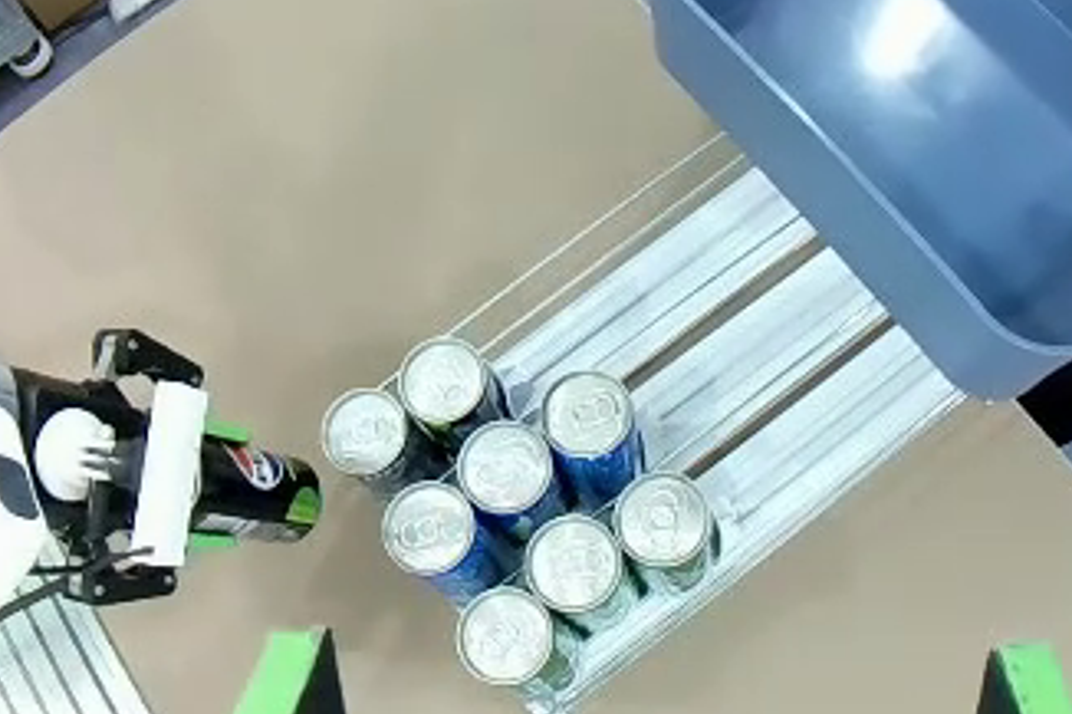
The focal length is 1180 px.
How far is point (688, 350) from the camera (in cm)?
79.7
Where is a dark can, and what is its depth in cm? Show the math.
Pixel: (504, 459)
Endpoints: (475, 432), (546, 519)
Apparent span = √((546 − 475)² + (519 − 432)²) = 112 px
Actual span ≈ 6.1 cm
Depth = focal length × actual span ÷ apparent span = 1180 × 6.1 ÷ 112 = 64.3 cm
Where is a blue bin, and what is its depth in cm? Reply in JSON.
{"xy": [981, 80], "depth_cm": 58.5}
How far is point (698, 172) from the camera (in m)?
0.847
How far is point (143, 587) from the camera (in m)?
0.560
